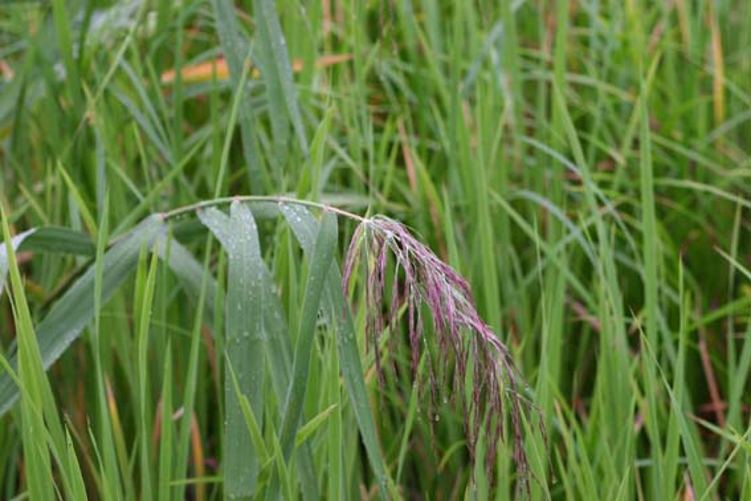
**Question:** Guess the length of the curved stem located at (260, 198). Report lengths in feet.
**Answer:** approximately 0.6 ft

